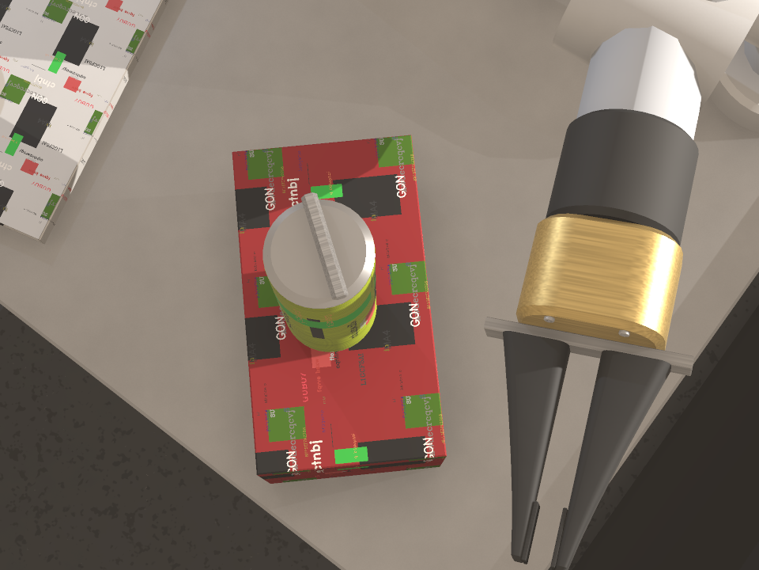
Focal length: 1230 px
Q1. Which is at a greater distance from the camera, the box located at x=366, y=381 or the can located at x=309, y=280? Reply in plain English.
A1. Comparing the can located at x=309, y=280 and the box located at x=366, y=381, the more distant object is the box.

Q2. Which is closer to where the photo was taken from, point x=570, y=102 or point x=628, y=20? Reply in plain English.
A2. In the comparison between point x=570, y=102 and point x=628, y=20, the closer to the camera is point x=628, y=20.

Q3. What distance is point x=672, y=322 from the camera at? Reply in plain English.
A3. The range from the camera to point x=672, y=322 is 796 mm.

